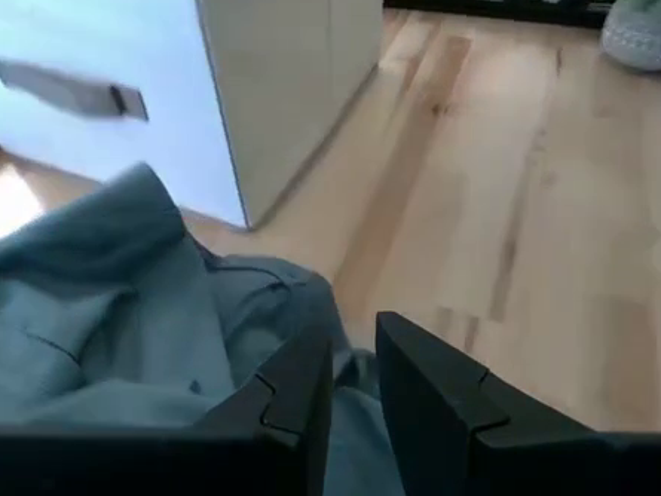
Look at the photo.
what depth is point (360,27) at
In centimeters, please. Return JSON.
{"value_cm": 46.5}
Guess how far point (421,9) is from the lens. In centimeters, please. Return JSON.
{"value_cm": 64.2}
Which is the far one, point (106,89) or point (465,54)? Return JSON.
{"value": "point (465,54)"}
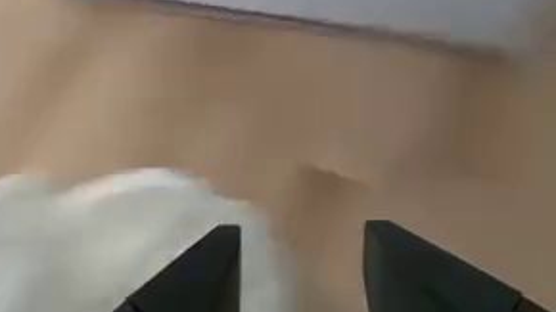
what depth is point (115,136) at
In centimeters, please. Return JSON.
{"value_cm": 32.7}
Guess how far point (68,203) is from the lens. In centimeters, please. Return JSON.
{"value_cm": 27.0}
